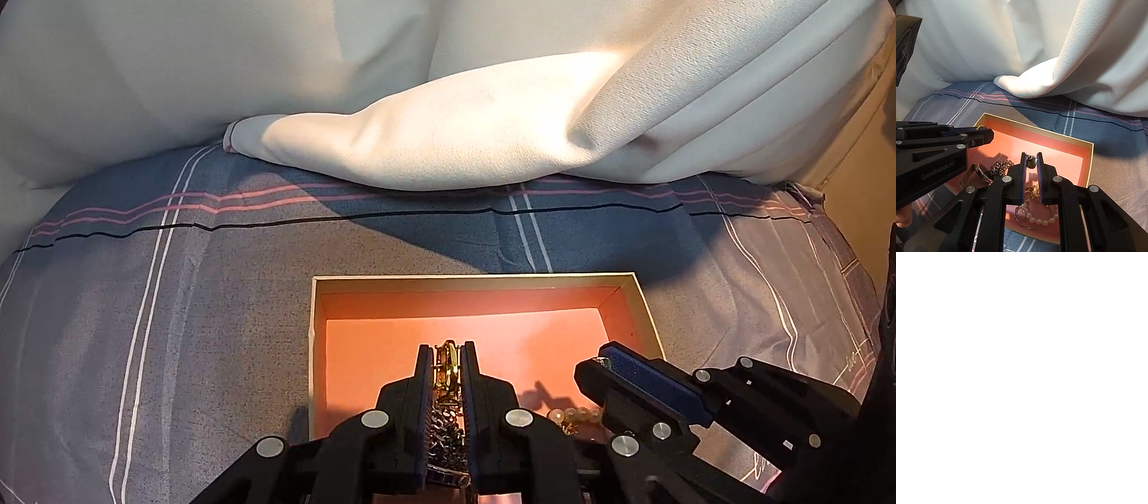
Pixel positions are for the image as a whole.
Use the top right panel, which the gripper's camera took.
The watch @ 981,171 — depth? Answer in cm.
15.9
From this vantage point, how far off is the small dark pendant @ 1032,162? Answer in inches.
4.9
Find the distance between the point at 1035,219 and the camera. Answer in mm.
133
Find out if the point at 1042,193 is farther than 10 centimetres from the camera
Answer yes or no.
No
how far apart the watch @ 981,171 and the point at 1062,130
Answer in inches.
6.7
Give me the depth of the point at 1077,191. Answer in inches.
2.6
